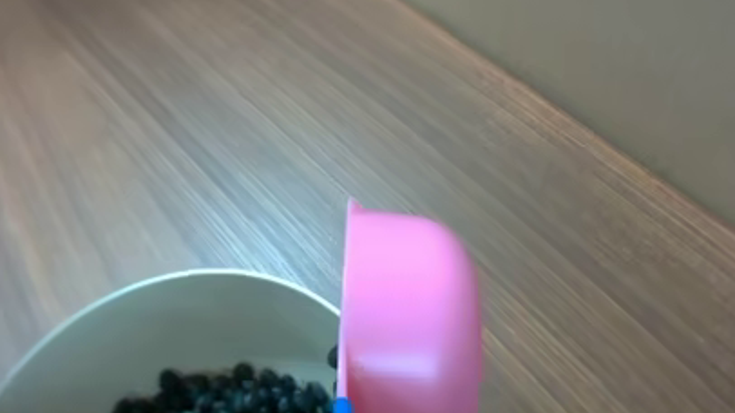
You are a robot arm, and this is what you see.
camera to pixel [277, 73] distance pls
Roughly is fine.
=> ~49 centimetres
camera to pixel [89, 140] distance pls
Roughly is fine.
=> ~46 centimetres
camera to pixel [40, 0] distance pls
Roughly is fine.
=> ~59 centimetres
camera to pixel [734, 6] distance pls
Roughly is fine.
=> ~31 centimetres
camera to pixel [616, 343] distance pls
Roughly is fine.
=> ~32 centimetres
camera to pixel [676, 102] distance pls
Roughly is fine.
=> ~36 centimetres
